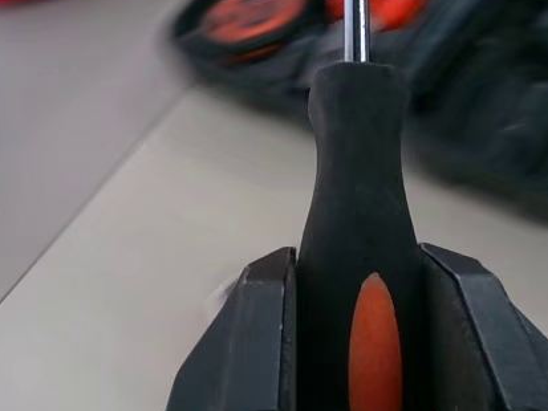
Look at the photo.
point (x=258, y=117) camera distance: 29.0 centimetres.
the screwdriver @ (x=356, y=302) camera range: 7.9 centimetres.
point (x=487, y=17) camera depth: 24.1 centimetres.
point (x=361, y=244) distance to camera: 8.2 centimetres.
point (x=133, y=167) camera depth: 29.6 centimetres.
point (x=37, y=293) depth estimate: 26.5 centimetres.
